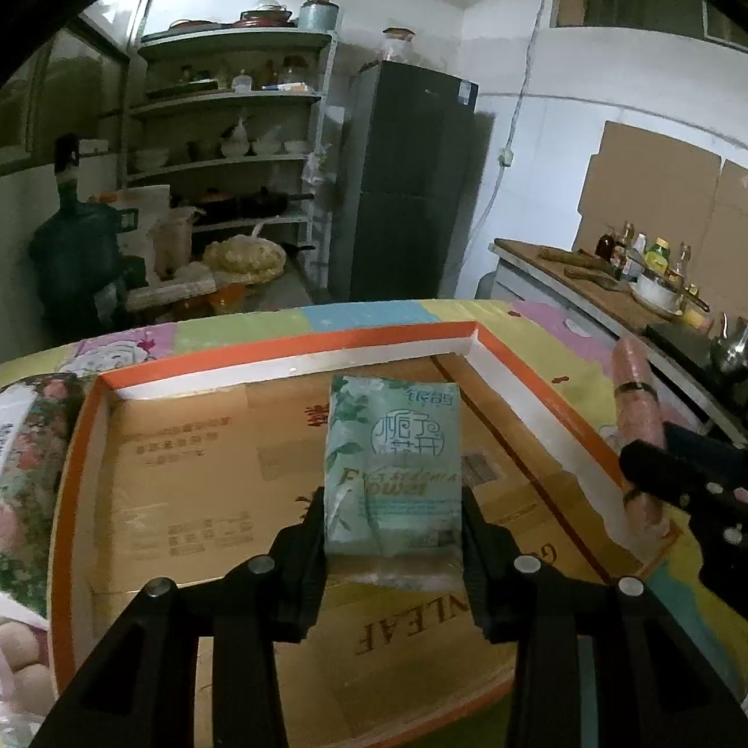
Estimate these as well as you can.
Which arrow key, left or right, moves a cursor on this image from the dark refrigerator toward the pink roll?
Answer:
right
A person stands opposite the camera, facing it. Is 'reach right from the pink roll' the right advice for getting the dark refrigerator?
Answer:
yes
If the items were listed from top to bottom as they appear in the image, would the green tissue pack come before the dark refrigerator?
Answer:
no
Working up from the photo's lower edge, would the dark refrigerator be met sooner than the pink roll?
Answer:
no
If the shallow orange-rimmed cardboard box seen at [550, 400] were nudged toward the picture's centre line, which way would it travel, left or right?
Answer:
left
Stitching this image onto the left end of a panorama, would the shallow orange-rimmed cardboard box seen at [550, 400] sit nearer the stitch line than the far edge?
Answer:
yes
